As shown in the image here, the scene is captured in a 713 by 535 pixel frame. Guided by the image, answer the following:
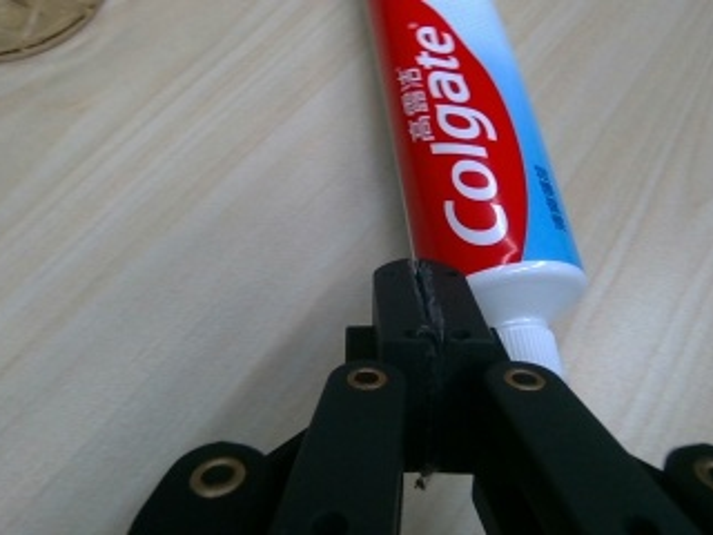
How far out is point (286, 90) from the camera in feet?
0.52

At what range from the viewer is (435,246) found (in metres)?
0.10

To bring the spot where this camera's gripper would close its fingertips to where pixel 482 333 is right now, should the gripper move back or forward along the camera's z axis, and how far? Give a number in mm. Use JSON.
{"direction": "back", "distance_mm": 36}

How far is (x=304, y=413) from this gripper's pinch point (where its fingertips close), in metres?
0.04

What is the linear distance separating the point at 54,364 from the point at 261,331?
51 millimetres

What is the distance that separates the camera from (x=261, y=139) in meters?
0.15

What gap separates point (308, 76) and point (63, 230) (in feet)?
0.29

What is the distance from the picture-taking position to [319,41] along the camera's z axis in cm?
16.9

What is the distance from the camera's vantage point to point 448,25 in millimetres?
132

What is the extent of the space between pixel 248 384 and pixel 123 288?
4.2 cm

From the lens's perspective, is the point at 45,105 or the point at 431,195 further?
the point at 45,105

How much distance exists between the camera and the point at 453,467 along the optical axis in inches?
3.16

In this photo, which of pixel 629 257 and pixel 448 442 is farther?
pixel 629 257

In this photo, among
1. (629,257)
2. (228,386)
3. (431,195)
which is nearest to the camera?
(431,195)

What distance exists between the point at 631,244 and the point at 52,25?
0.19 meters

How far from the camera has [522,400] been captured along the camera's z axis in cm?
6.6

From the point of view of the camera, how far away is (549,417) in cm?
6.2

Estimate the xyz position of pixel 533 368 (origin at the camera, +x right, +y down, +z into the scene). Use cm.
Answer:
(2.7, 1.5, 7.3)

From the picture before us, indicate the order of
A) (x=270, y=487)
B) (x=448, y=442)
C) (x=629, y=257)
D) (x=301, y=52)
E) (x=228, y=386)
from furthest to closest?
(x=301, y=52) > (x=629, y=257) > (x=228, y=386) > (x=448, y=442) > (x=270, y=487)

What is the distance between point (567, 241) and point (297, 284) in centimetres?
7.0

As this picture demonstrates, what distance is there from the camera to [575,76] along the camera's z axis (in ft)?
0.56

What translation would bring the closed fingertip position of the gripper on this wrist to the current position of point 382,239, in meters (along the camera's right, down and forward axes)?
(-0.006, -0.016, 0.027)

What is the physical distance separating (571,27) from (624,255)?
9.5cm

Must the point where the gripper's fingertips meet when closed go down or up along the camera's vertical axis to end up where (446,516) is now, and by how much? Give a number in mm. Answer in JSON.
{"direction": "down", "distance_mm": 44}

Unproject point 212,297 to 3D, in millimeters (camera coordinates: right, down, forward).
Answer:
(-38, 8, 130)

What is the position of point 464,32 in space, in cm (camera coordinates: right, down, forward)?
(2.9, -6.3, 12.8)

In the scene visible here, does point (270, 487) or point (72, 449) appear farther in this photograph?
point (72, 449)
